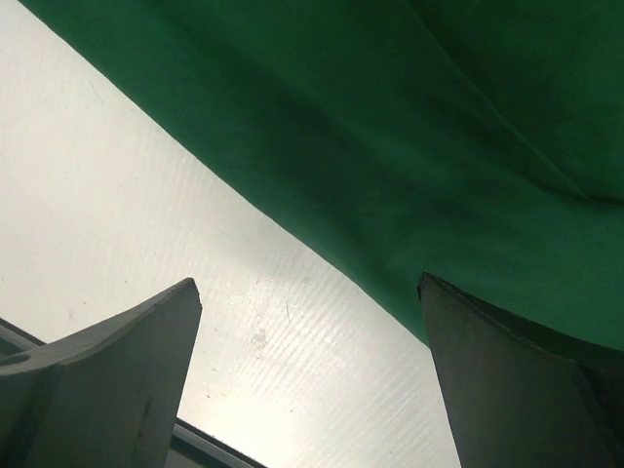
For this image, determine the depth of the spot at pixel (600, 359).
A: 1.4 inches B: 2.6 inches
B: 2.6 inches
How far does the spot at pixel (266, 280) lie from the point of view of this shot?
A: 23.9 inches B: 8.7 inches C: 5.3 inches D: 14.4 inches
B: 8.7 inches
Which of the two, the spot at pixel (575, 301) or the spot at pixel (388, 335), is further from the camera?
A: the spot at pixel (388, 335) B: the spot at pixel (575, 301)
A: the spot at pixel (388, 335)
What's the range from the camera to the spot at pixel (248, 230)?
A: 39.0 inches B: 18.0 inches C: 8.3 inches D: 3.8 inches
C: 8.3 inches
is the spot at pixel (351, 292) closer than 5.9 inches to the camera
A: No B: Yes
A: No
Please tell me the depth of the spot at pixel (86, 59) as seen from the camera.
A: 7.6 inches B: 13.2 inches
A: 7.6 inches
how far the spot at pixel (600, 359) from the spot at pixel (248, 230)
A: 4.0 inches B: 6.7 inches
B: 6.7 inches
